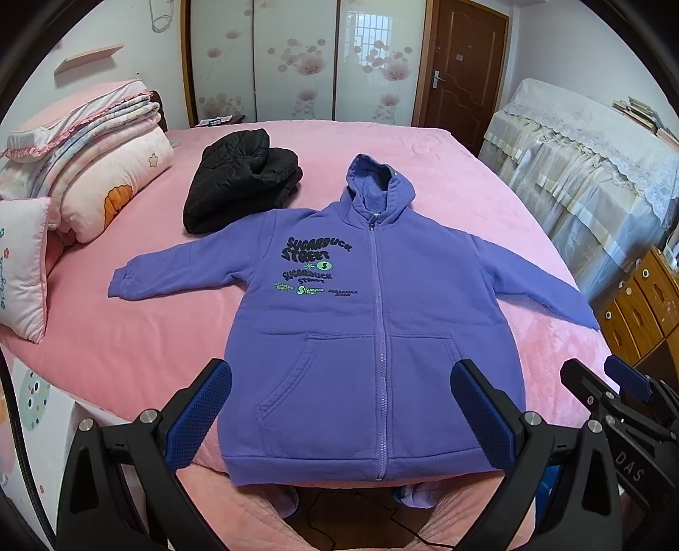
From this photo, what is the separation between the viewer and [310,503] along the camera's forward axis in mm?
577

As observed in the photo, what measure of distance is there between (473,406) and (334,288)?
38.4 centimetres

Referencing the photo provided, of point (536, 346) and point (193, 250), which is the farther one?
point (193, 250)

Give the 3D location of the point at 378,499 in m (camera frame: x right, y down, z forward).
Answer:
(0.121, 0.655, 0.592)

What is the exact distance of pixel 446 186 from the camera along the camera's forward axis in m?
0.79

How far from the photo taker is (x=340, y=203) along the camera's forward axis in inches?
24.69

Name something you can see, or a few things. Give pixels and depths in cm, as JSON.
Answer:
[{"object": "hoodie", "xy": [374, 322], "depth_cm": 41.3}]

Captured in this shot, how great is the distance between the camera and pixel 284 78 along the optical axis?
5.377 ft

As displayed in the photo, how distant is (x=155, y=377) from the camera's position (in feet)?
1.07

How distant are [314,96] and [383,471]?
7.877 feet

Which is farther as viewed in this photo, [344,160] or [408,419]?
[344,160]

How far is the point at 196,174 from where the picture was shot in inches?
23.78

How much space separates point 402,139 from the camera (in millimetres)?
1178

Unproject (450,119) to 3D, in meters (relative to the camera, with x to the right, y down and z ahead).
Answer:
(1.257, -1.878, 2.301)

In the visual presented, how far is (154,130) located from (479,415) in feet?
4.14

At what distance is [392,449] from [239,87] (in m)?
2.58

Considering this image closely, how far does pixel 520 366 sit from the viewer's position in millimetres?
359

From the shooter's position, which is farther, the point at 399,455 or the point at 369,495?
the point at 369,495
